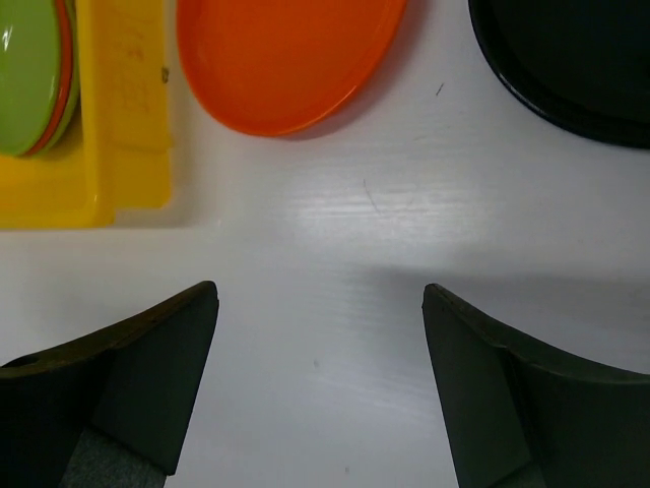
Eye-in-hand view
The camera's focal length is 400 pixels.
<question>Seen from the wrist camera, is moving the orange plate seen at <271, 66> toward the lime-green plate seen at <30, 36> a move to the right or to the left?</question>
<answer>left</answer>
<question>Must the black plate seen at <572, 58> travel right to line up horizontally with the gripper, which stays where it is?</question>
<answer>no</answer>
<question>If a person carried the lime-green plate seen at <30, 36> to the black plate seen at <572, 58>, would they be moving it farther from the camera or closer to the camera?</question>
<answer>closer</answer>
